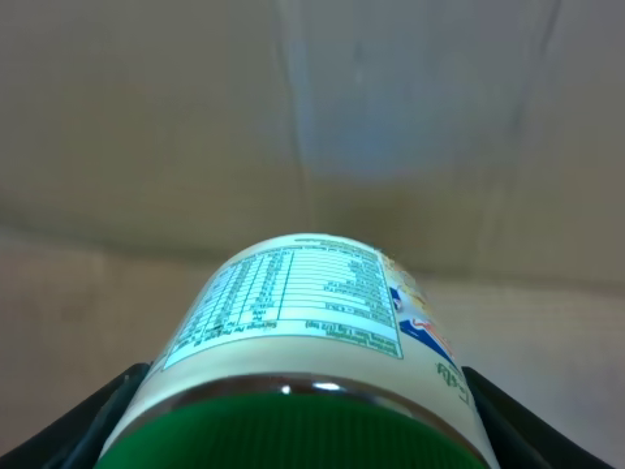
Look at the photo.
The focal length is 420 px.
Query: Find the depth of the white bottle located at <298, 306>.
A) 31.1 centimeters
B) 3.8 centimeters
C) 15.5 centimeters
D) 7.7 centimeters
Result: D)
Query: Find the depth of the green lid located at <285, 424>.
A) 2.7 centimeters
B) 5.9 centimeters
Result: B)
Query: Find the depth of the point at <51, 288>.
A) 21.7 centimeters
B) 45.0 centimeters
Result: B)
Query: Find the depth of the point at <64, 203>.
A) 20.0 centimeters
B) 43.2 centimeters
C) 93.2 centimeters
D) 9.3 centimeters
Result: B)
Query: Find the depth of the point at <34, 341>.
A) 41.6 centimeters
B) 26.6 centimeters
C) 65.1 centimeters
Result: A)
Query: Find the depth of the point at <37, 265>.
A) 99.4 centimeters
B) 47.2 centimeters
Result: B)
